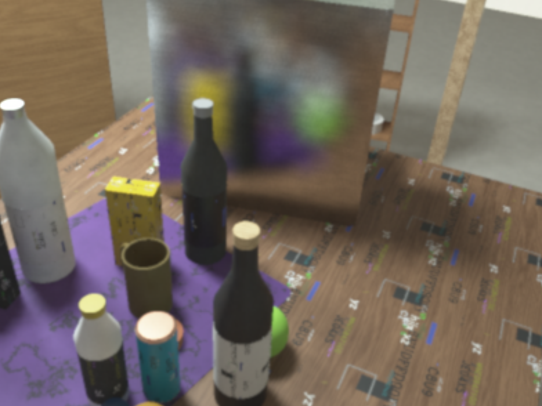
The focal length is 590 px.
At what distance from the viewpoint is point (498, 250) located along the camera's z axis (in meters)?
1.124

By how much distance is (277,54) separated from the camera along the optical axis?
0.980 meters

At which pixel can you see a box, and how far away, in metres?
[133,211], 0.955 metres

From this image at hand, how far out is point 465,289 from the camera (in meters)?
1.034

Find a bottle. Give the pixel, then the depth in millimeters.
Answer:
(100, 352), 735 millimeters

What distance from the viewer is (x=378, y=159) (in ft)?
4.485

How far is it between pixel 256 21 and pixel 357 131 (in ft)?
0.849

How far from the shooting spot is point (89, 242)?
3.544ft

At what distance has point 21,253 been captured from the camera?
0.962 meters

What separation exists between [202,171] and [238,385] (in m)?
0.338

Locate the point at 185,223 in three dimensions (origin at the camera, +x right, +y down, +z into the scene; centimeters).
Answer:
(-14.6, 3.4, 100.9)

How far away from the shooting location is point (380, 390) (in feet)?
2.813

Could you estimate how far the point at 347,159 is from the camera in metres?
1.071

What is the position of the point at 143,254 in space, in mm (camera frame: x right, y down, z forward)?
(-205, 83, 944)

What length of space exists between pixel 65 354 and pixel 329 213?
54.0cm
